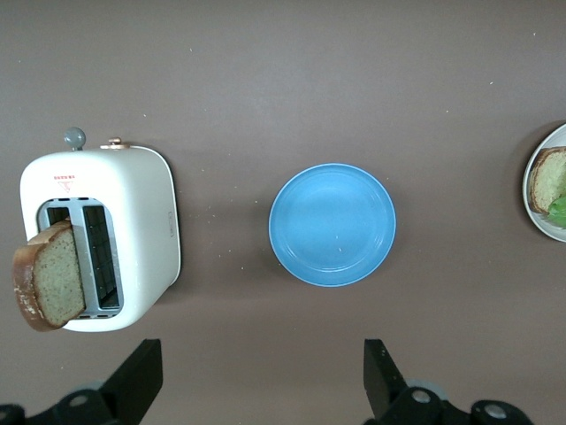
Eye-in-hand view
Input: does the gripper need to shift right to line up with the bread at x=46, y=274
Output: No
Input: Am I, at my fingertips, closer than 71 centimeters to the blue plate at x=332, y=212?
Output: Yes
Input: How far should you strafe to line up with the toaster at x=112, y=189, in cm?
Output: Left: 18.7 centimeters
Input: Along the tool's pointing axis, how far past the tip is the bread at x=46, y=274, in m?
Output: 0.191 meters
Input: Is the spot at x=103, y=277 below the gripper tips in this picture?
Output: No
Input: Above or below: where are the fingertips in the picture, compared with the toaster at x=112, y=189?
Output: Below
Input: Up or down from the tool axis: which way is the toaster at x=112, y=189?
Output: Up
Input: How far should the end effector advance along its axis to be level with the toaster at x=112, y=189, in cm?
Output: 23.1 centimeters
